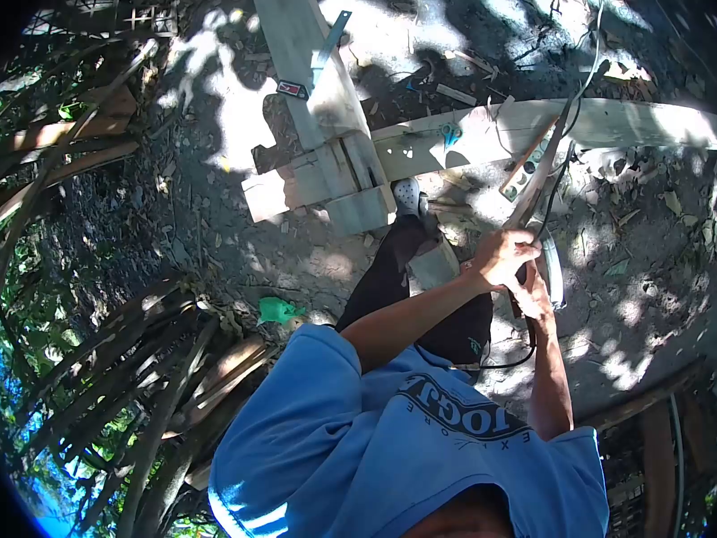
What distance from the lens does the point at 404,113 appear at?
999mm

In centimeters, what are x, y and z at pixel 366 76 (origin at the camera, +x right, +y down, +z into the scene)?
(2.1, -81.5, 95.9)

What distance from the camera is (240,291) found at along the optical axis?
1711mm

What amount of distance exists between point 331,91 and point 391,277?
0.527 m

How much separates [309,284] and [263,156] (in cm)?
72.7

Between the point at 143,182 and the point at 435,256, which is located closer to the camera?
the point at 435,256

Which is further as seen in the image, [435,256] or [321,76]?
[435,256]

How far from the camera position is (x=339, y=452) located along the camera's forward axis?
0.171 meters

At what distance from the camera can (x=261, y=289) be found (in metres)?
1.638

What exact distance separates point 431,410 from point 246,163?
4.625 feet

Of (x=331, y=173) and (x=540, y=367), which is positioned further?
(x=331, y=173)

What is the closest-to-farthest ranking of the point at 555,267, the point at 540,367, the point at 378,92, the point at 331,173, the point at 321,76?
the point at 540,367
the point at 555,267
the point at 321,76
the point at 331,173
the point at 378,92

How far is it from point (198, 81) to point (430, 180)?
56.16 inches

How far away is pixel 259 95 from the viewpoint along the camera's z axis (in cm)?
109.7

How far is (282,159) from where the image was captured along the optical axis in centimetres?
122.9

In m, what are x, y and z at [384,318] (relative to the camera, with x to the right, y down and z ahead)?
(0.036, 0.069, 0.374)

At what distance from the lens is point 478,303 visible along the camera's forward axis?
90.2cm

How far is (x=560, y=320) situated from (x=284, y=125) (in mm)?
1712

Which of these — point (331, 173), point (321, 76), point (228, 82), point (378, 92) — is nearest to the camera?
point (321, 76)

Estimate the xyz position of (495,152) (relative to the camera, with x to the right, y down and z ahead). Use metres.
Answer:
(0.547, -0.473, 0.936)

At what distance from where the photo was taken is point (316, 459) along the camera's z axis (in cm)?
15.8

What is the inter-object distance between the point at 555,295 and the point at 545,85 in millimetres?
891

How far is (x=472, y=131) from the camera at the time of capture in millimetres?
687
